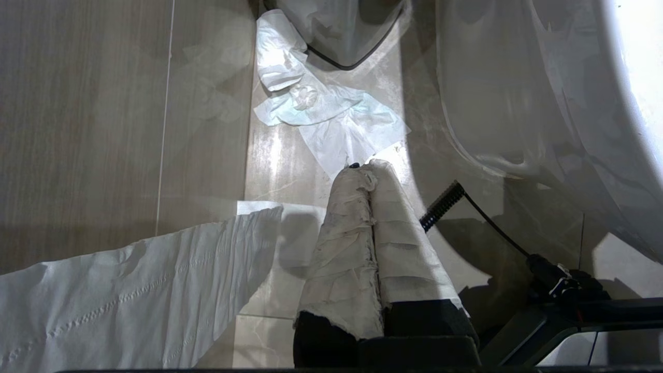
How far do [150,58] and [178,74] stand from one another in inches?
2.02

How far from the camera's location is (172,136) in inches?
14.15

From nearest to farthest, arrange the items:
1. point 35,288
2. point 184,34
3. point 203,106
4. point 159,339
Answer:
point 35,288 < point 159,339 < point 184,34 < point 203,106

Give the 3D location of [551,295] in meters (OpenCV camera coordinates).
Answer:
(0.287, 0.140, 0.443)

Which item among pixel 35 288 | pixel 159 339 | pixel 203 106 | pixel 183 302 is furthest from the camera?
pixel 203 106

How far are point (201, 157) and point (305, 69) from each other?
0.251m

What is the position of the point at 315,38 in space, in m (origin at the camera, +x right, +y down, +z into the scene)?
(-0.029, -0.250, 0.568)

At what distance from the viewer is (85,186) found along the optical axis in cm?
25.0

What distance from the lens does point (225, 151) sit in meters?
0.509

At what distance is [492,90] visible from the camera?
1.562ft

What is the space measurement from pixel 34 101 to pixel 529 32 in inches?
14.48

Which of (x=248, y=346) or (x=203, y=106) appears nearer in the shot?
(x=203, y=106)

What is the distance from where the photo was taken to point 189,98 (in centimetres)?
39.0

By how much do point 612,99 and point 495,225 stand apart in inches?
17.33

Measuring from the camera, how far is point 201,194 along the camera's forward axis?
1.440 feet

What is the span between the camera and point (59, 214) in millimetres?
230

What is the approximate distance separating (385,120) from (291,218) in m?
0.240

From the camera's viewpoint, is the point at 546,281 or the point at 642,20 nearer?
the point at 642,20

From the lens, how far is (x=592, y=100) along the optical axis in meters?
0.216

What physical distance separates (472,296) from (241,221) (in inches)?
18.88

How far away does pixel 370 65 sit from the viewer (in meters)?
0.618

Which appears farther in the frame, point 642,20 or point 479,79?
point 479,79

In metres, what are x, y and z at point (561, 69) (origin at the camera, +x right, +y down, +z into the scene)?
(0.163, -0.085, 0.243)
